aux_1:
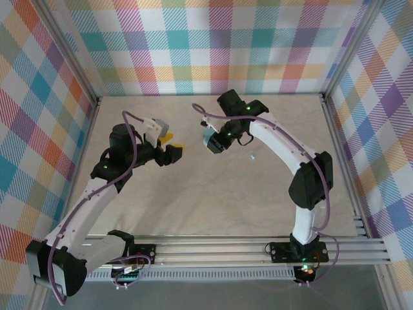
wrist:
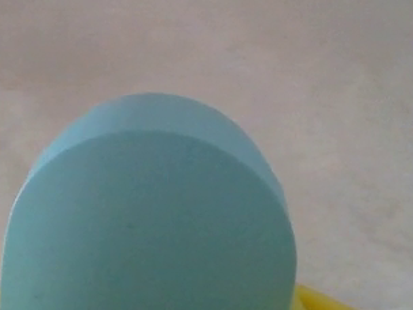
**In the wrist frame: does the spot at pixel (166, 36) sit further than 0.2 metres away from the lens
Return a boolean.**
true

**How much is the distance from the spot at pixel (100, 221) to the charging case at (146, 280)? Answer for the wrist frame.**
Best guess: 0.010 metres.

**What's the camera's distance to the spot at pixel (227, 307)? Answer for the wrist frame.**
The spot at pixel (227, 307) sits about 0.072 metres away.

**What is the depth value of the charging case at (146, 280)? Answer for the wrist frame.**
That's 0.070 metres.

